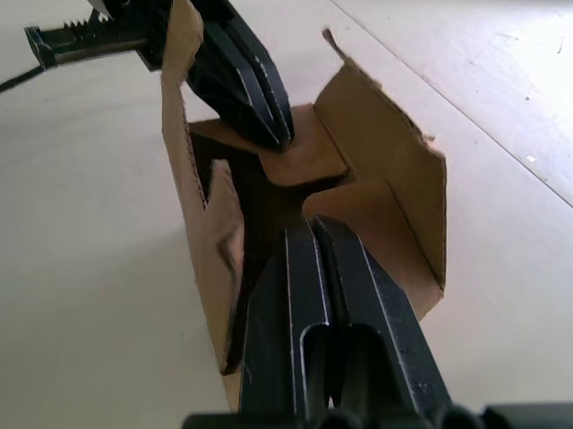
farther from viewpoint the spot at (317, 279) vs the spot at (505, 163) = The spot at (505, 163)
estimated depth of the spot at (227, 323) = 76 millimetres
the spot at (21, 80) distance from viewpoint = 248 millimetres
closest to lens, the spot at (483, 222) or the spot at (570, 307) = The spot at (570, 307)
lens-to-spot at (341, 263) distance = 71 millimetres
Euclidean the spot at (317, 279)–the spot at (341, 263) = 7 millimetres
